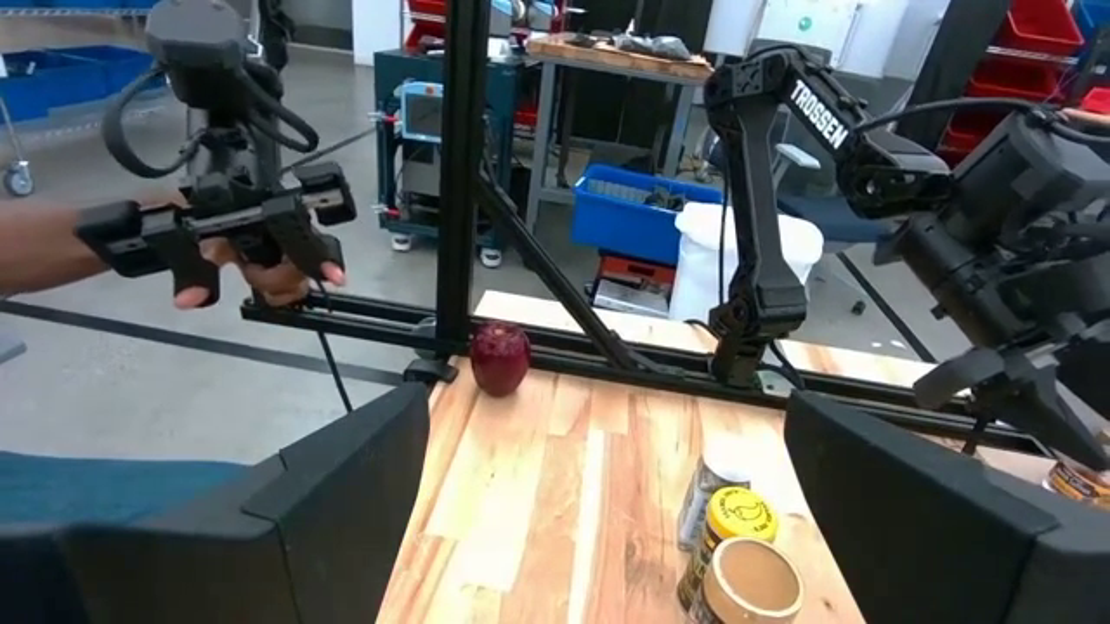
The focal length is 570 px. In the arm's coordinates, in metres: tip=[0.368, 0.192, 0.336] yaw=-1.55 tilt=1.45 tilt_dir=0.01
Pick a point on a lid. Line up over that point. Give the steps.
Lid: pixel (741, 517)
Spot straight below the gripper: below the image
Offset right in the image ≈ 0.140 m
Offset up in the image ≈ 0.201 m
Image right, in the arm's axes = (cos(yaw), sin(yaw)) = (cos(-1.55), sin(-1.55)) = (0.021, -1.000)
Image up, in the arm's axes = (-sin(yaw), cos(yaw)) = (1.000, 0.021)
Move = offset right × image right + offset up × image up = 0.140 × (0.021, -1.000) + 0.201 × (1.000, 0.021) = (0.204, -0.136) m
Goal = tip + move = (0.368, 0.192) + (0.204, -0.136) = (0.572, 0.056) m
Length of the move = √(0.204² + (-0.136)²) = 0.245 m
Lined up before moving (within 0.02 m)? 0.245 ≥ 0.02, so no
